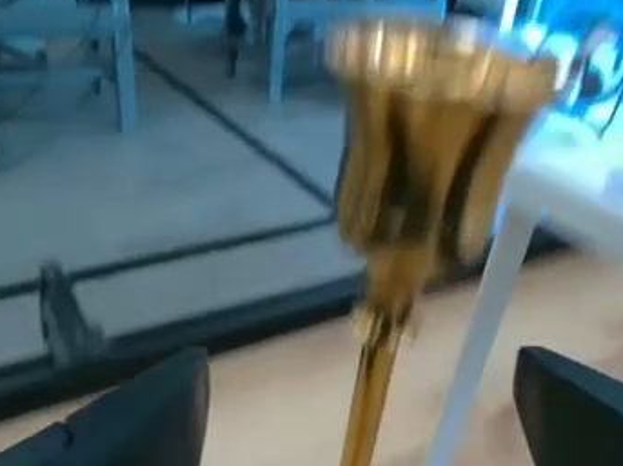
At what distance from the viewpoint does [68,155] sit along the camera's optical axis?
265.8 cm

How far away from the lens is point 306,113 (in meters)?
3.586

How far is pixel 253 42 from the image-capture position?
156.07 inches

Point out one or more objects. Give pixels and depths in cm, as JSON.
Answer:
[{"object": "tall gold candle stick holder", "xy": [404, 233], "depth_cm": 8.8}]

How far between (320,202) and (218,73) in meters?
1.995

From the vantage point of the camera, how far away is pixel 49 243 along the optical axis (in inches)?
78.30

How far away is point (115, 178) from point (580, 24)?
335.7 centimetres

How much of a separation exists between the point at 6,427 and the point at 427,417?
0.197 meters

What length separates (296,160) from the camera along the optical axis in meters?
2.911

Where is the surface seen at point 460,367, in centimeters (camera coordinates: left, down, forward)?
(-5.3, 4.8, 20.8)

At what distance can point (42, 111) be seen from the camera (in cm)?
302.1

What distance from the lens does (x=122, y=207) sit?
2280 millimetres

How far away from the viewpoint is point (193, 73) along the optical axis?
4.063 meters

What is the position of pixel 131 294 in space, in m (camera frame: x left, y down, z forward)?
(0.555, 0.192, 1.804)

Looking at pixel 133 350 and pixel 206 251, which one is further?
pixel 206 251

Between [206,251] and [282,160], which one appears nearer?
[206,251]

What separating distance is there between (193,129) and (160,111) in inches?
12.85

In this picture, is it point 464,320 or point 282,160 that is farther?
point 282,160
